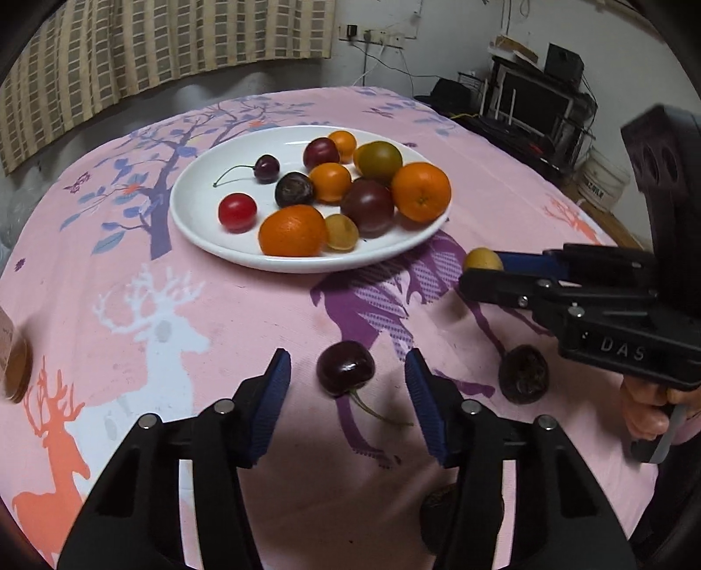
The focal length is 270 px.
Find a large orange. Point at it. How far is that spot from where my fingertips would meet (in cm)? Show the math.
Where the fingertips would meet: at (346, 358), depth ≈ 13.1 cm
Large orange: at (293, 232), depth ≈ 15.1 cm
Forward = object depth − fingertip depth = 15.1 − 13.1 = 2.0 cm
Right of the fingertips ≈ -3.1 cm
Down from the fingertips ≈ -6.7 cm
Straight-line distance = √(forward² + right² + down²) = √(2.0² + (-3.1)² + (-6.7)²) = 7.6 cm
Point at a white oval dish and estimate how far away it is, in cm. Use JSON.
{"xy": [196, 201], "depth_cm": 21.0}
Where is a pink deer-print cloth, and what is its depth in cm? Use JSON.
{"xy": [135, 323], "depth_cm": 14.6}
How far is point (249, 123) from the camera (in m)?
0.377
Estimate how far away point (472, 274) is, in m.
0.130
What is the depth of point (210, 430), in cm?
6.3
